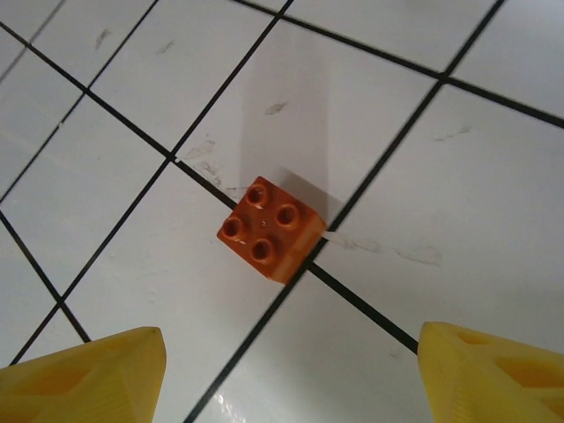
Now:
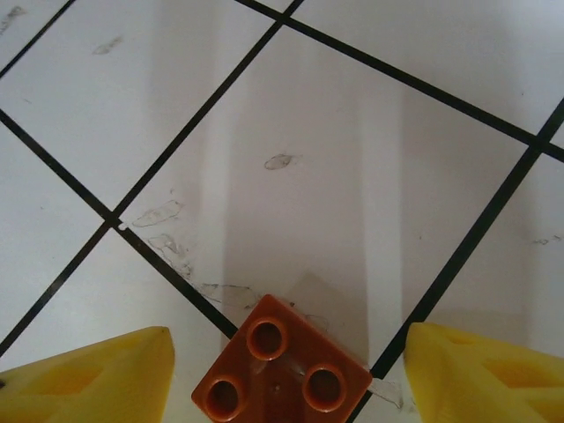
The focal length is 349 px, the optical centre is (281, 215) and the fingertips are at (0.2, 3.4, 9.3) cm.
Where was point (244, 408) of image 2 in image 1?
[243, 231]
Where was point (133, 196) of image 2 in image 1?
[183, 140]
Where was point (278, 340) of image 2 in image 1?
[263, 197]
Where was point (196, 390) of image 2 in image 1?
[219, 230]
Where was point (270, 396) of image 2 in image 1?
[258, 225]
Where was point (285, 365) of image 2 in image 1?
[269, 213]
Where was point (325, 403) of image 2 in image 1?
[286, 222]
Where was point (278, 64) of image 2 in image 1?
[275, 46]
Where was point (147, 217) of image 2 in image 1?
[192, 152]
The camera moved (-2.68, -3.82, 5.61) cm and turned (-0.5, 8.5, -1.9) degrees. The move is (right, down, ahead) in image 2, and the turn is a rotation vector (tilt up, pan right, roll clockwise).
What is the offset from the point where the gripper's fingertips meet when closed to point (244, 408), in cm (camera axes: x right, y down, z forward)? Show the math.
In image 1: (243, 231)
Lens distortion: small
Corrected for the turn = (243, 231) rotated by (0.5, -8.5, 1.9) degrees = (189, 226)
Shift in y = 226 - 408 = -182 px
Pixels from centre = 226 - 215 = 11 px
Depth = (focal length * move down - pixels from centre * move ahead) / shift = (349 * (-3.82) - 11 * 5.61) / (-182) = (-1333.18 - 61.71) / (-182) = -1394.89 / (-182) = 7.7 cm
Right of the camera = (x - centre x) * depth / focal length = (244 - 281) * 7.7 / 349 = -0.8 cm
Down from the camera = (y - centre y) * depth / focal length = (408 - 215) * 7.7 / 349 = 4.3 cm
From the fingertips = (right, down, depth) - fingertips = (-0.8, 4.3, 7.7) - (0.2, 3.4, 9.3) = (-1.0, 0.9, -1.6) cm
Between the fingers? yes
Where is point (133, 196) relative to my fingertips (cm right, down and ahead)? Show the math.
In image 1: (183, 140)
Lens distortion: small
Corrected for the turn = (183, 140) rotated by (0.5, -8.5, 1.9) degrees = (127, 128)
Shift in y = 128 - 196 = -68 px
Pixels from centre = 128 - 215 = -87 px
Depth = (focal length * move down - pixels from centre * move ahead) / shift = (349 * (-3.82) - (-87) * 5.61) / (-68) = (-1333.18 - (-488.07)) / (-68) = -845.11 / (-68) = 12.4 cm
Right of the camera = (x - centre x) * depth / focal length = (133 - 281) * 12.4 / 349 = -5.3 cm
Down from the camera = (y - centre y) * depth / focal length = (196 - 215) * 12.4 / 349 = -0.7 cm
From the fingertips = (right, down, depth) - fingertips = (-5.3, -0.7, 12.4) - (0.2, 3.4, 9.3) = (-5.5, -4.1, 3.1) cm
Between the fingers? no
